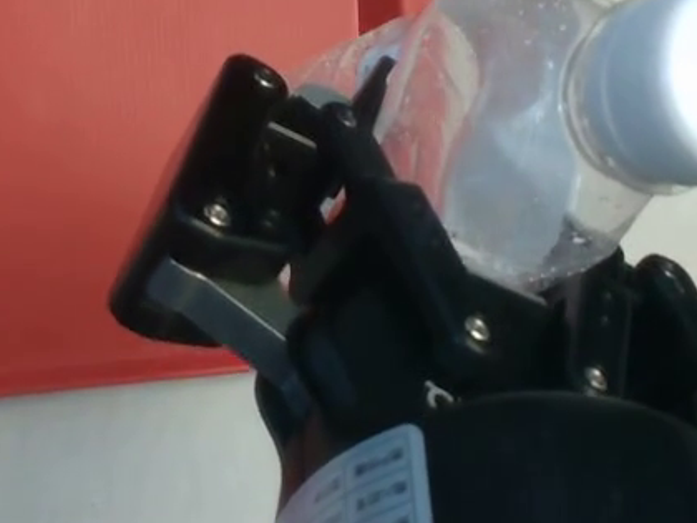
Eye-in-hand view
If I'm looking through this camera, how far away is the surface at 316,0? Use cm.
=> 50.3 cm
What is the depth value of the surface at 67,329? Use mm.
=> 470 mm
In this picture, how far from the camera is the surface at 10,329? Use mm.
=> 462 mm
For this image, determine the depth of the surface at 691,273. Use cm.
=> 58.5 cm
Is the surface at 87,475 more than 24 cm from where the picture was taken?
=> yes
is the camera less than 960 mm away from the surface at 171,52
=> yes
